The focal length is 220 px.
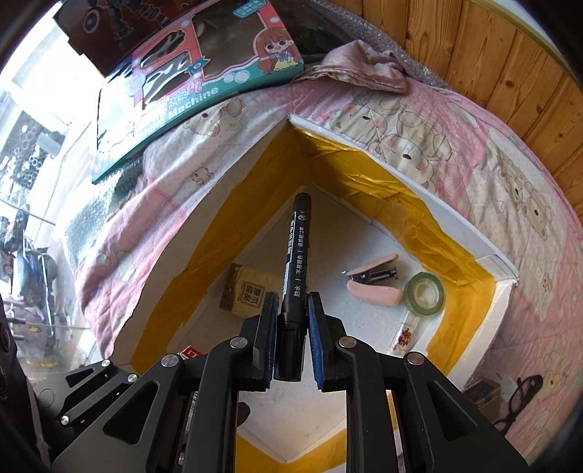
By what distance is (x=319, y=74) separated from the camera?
10.72 inches

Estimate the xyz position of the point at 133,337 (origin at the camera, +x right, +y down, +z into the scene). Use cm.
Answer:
(-15.7, 9.8, 17.3)

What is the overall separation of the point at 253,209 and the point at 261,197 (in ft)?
0.048

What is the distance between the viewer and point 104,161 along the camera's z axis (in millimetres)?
329

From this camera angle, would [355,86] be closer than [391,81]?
No

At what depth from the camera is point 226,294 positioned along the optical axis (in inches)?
9.34

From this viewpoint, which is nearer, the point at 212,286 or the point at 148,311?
the point at 148,311

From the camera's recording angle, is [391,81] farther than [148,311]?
Yes

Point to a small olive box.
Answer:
[481,395]

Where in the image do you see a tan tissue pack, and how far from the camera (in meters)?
(248,295), 0.231 meters

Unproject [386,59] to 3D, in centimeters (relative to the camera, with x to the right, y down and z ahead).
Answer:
(17.8, -32.9, 27.7)

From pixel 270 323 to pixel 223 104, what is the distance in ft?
1.073

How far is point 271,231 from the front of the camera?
266mm

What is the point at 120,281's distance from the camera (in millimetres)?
312

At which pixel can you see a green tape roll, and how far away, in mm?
(425, 295), 204 mm

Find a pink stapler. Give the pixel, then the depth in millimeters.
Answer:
(375, 293), 208 millimeters

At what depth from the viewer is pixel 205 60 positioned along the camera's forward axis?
0.279 meters

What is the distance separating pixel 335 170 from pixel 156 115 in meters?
0.340

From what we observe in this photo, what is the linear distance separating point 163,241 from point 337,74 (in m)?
0.370

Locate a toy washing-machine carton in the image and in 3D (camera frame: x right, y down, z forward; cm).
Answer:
[204, 84], at (-13.7, -25.7, 28.2)

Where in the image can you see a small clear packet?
[403,333]

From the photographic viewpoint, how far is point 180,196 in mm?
316

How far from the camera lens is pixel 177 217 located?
314 mm
